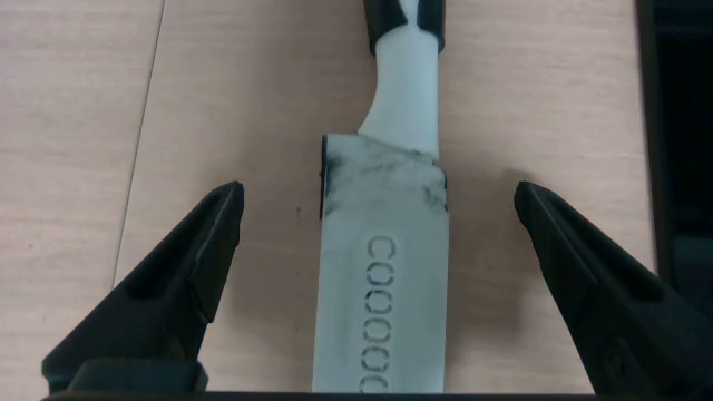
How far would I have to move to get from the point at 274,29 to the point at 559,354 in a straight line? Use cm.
15.7 cm
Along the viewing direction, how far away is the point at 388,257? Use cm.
11.4 cm
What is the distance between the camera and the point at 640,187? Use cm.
12.5 cm
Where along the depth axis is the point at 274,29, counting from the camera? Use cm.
14.5 cm
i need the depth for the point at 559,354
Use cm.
11.7 cm
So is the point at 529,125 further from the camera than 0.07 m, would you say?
yes
